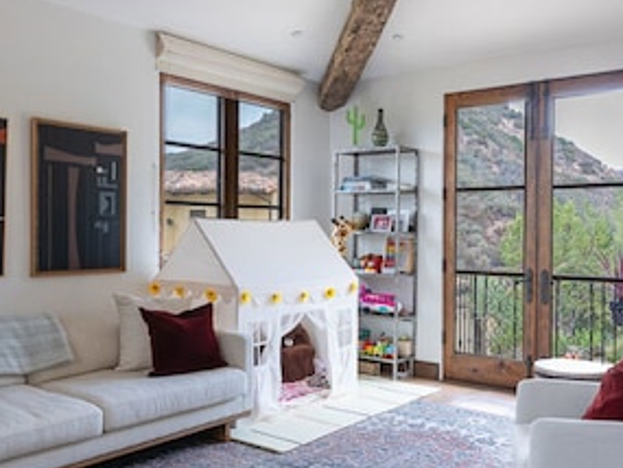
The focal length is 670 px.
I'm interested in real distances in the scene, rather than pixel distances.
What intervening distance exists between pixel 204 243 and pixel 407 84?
2570mm

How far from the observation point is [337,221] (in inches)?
244

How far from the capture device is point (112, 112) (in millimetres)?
4704

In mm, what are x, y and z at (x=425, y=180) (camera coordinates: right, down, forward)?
(1025, -477, 5969)

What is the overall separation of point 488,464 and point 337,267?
212 cm

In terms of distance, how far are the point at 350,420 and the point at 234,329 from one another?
101cm

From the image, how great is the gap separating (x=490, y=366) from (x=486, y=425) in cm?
118

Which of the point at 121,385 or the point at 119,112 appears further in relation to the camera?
the point at 119,112

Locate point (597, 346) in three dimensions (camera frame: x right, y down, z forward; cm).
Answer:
(220, 87, 505)

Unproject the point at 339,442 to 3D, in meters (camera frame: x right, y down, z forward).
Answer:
(0.18, 1.27, 4.04)

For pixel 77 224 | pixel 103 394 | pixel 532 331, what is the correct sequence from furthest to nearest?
pixel 532 331 → pixel 77 224 → pixel 103 394

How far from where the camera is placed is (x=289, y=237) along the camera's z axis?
526 cm

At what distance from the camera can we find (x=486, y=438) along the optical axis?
13.6ft

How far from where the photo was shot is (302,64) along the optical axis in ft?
19.4

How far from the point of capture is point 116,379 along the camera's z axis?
12.8ft

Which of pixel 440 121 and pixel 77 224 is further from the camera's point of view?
pixel 440 121

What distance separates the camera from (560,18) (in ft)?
15.7

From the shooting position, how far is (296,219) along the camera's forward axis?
6.10 meters

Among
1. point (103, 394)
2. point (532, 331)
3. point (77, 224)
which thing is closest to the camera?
point (103, 394)

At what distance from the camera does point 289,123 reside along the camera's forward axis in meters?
6.11

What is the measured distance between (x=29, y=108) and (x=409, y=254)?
3344 millimetres

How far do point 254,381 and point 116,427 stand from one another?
1.06 meters

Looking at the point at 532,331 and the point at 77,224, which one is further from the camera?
the point at 532,331
